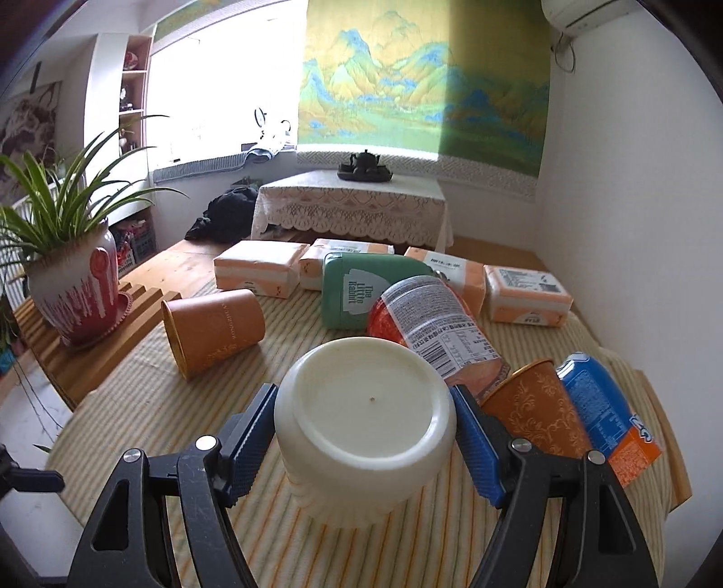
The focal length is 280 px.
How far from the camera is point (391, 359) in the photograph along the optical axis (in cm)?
11.2

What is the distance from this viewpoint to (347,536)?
129 mm

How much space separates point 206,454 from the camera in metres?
0.067

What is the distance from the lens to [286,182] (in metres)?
1.052

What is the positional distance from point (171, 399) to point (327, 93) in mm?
1728

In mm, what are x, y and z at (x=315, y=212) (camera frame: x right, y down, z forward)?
(-179, -379, 994)

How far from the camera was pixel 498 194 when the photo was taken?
4.615ft

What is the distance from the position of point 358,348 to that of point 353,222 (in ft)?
3.073

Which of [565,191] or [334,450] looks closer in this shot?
[334,450]

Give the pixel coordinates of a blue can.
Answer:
[606,416]

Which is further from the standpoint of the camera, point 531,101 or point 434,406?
point 531,101

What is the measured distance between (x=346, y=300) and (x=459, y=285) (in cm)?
14.1

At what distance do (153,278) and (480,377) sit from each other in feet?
4.263

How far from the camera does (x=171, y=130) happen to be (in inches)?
66.90

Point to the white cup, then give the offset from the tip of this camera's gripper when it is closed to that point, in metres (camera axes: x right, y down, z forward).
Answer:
[366,421], offset (0.000, -0.001, -0.041)

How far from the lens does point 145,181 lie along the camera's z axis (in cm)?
166.9

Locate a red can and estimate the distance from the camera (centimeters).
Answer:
(429,321), 18.2 centimeters

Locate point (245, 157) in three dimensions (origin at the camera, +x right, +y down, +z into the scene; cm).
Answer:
(-77.9, -103.1, 151.9)

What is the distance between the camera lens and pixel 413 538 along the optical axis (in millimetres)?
128

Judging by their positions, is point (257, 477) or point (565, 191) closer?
point (257, 477)
